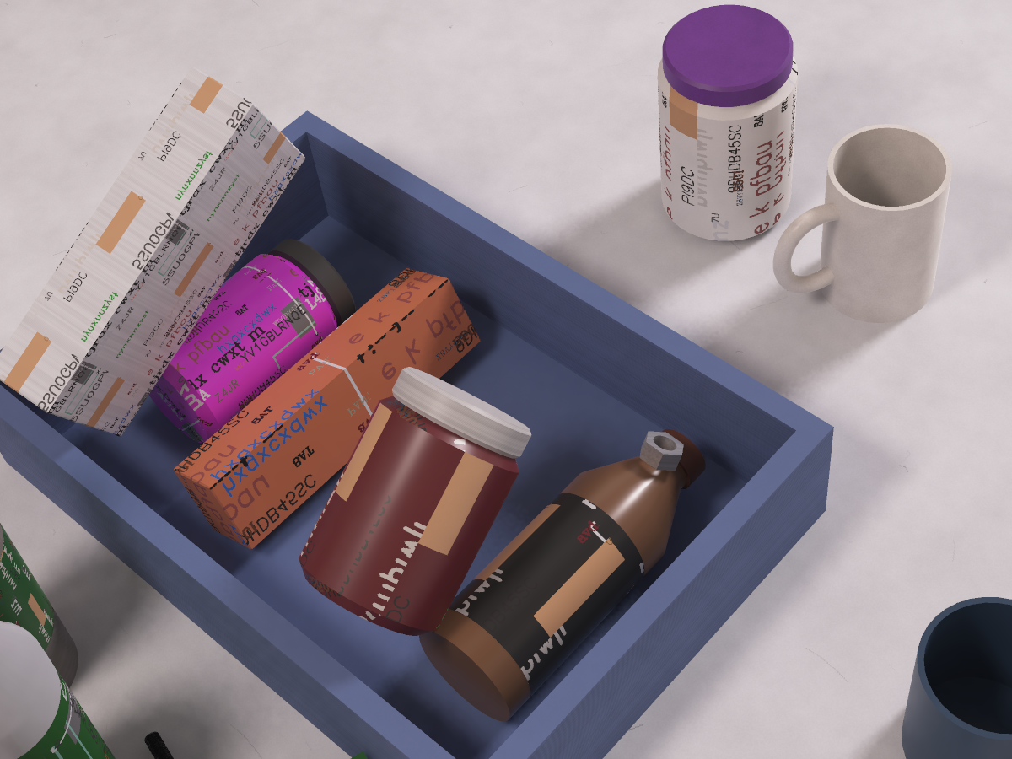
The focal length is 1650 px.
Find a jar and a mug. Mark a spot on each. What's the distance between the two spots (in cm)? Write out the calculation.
Jar: pixel (251, 336), depth ≈ 89.9 cm
Mug: pixel (871, 239), depth ≈ 89.1 cm
Difference in the image plane ≈ 34.0 cm
Depth difference = 89.9 − 89.1 = 0.8 cm
Total distance = √(difference in the image plane² + depth difference²) = √(34.0² + 0.8²) = 34.0 cm
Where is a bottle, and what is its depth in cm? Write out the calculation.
Location: (557, 581)
Edges: (454, 687), (689, 440)
Span in pixels = √((689 − 454)² + (687 − 440)²) = 341 px
Real span ≈ 17.3 cm
Distance = focal length × real span / span in pixels = 1650 × 17.3 / 341 = 83.7 cm
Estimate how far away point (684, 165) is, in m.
0.950
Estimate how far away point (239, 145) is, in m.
0.816
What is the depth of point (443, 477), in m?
0.739
